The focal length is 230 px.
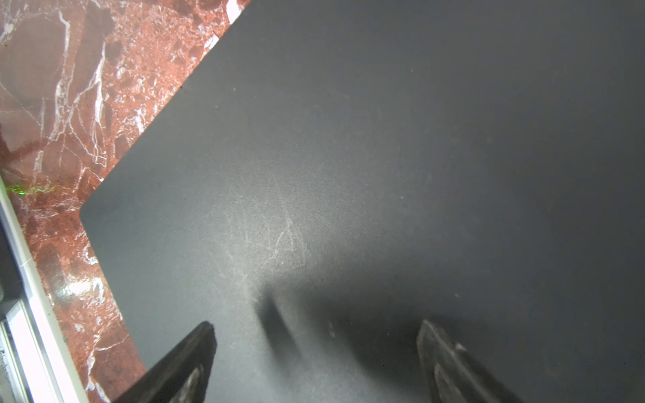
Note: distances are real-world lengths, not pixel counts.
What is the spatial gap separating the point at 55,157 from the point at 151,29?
0.389 feet

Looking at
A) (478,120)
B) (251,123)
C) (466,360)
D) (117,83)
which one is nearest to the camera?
(466,360)

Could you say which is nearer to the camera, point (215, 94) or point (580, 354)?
point (580, 354)

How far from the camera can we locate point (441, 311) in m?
0.093

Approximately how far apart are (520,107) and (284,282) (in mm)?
122

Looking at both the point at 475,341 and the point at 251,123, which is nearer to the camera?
the point at 475,341

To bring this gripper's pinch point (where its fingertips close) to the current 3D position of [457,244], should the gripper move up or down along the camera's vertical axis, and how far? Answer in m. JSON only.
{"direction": "up", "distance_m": 0.035}

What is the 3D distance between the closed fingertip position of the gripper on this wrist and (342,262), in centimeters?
3.1

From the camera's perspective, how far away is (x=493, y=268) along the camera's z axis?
89 mm

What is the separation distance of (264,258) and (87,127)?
0.165m

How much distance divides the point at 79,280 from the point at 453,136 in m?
0.243

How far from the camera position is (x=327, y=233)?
10.9 centimetres

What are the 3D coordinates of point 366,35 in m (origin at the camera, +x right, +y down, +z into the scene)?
(0.025, -0.075, 0.108)

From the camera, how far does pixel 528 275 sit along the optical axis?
0.281ft

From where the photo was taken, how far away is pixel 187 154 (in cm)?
13.5

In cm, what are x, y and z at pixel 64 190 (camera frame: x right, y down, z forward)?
(-18.4, -0.9, 16.8)

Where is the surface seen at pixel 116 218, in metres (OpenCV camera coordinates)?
(-0.129, 0.009, 0.149)

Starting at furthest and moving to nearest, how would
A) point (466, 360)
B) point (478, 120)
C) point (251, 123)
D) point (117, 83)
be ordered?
point (117, 83) → point (251, 123) → point (478, 120) → point (466, 360)

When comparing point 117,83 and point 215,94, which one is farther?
point 117,83

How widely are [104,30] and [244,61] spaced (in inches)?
4.93

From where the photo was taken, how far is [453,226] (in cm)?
9.4

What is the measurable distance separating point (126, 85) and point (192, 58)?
0.055 metres

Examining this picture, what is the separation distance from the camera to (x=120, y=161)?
0.151 meters

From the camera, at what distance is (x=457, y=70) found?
9.6cm

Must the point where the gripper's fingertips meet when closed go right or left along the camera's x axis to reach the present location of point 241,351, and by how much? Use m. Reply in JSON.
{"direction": "left", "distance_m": 0.037}

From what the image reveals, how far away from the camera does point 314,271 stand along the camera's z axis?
109 millimetres

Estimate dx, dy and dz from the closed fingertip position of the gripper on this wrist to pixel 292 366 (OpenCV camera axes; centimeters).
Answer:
(-0.9, 2.4, 1.6)
